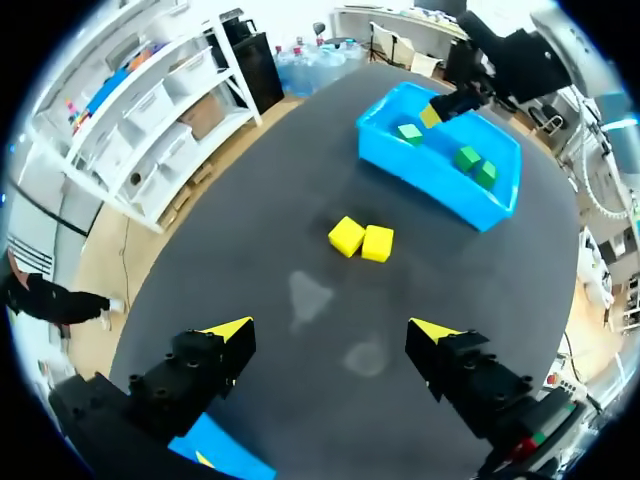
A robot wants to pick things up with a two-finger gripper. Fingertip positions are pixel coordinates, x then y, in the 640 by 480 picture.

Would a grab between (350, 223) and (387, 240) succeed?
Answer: No

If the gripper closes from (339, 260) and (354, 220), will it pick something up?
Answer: Yes

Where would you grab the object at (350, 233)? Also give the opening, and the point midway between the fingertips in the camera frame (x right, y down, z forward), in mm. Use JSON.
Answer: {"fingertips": [[352, 266], [367, 224]], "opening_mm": 58, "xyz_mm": [36, 0, 251]}

